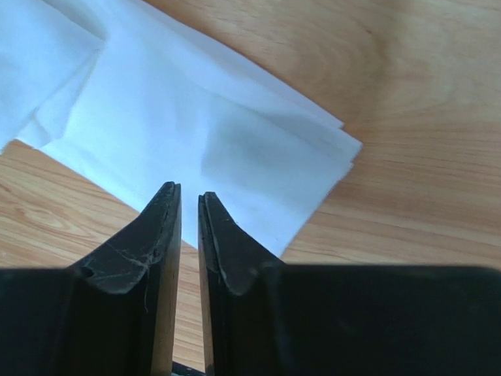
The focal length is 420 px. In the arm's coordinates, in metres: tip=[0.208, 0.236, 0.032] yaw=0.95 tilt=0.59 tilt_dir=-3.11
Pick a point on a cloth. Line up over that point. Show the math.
Cloth: at (98, 82)
Where the gripper would land: (207, 176)
Gap right in the image ~ -0.047 m
Gap up in the image ~ 0.034 m
Image right, in the arm's axes = (cos(yaw), sin(yaw)) = (cos(0.95), sin(0.95)) = (0.582, 0.813)
Image up, in the arm's axes = (-sin(yaw), cos(yaw)) = (-0.813, 0.582)
Move = gap right * image right + gap up * image up = -0.047 * (0.582, 0.813) + 0.034 * (-0.813, 0.582) = (-0.055, -0.018) m
Goal = tip + move = (0.208, 0.236) + (-0.055, -0.018) = (0.153, 0.218) m
Length of the move = sqrt((-0.055)**2 + (-0.018)**2) = 0.058 m
Already lined up (within 0.02 m)? 0.058 >= 0.02, so no
